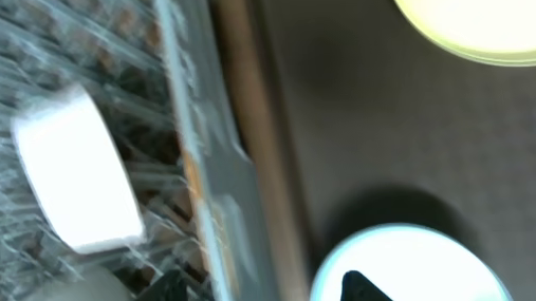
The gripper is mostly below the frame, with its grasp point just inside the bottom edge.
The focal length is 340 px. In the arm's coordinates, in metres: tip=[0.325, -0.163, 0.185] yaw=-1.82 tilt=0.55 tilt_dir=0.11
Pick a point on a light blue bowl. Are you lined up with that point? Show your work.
Light blue bowl: pixel (436, 279)
Spot straight below the gripper: (305, 223)
Error right in the image ≈ 0.095 m
Error up in the image ≈ -0.036 m
Image right, in the arm's axes = (cos(yaw), sin(yaw)) = (cos(-1.82), sin(-1.82)) = (-0.247, -0.969)
Image up, in the arm's axes = (-sin(yaw), cos(yaw)) = (0.969, -0.247)
Move = error right × image right + error up × image up = 0.095 × (-0.247, -0.969) + (-0.036) × (0.969, -0.247) = (-0.058, -0.083) m
Goal = tip + move = (0.325, -0.163) + (-0.058, -0.083) = (0.267, -0.246) m
Distance to move = √((-0.058)² + (-0.083)²) = 0.101 m
Lined up (within 0.02 m)? 0.101 ≥ 0.02, so no
